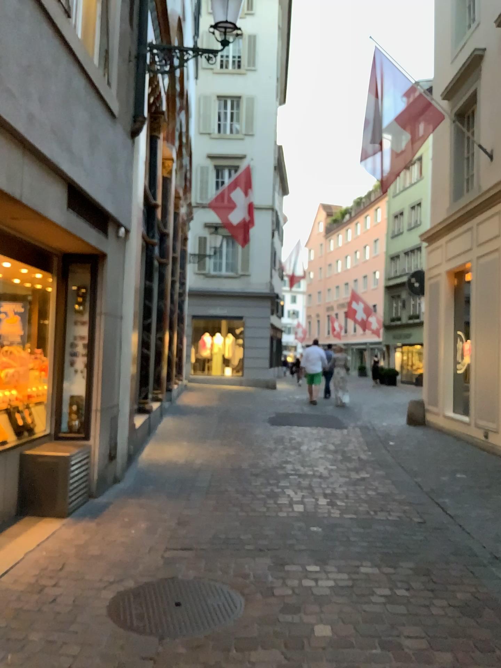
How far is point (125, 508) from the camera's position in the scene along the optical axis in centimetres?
457

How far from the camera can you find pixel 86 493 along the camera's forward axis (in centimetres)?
494

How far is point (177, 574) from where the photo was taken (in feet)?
11.0

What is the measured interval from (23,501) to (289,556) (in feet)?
7.12

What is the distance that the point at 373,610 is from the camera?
2904 mm

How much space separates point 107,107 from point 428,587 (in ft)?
14.5

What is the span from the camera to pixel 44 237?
4355 millimetres

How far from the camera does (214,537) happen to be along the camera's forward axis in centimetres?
396

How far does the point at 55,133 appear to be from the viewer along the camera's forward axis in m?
3.66

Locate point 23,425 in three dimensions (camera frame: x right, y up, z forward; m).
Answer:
(-1.84, -0.80, 4.56)

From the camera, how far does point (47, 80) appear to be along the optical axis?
351 cm

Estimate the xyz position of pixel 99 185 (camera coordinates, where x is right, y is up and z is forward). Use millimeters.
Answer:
(-1249, 1176, 4660)

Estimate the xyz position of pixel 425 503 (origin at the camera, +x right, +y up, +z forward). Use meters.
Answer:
(1.54, -1.55, 4.90)

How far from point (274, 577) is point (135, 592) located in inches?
31.6

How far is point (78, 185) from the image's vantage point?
4.17 metres

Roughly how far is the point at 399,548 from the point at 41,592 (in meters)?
2.28
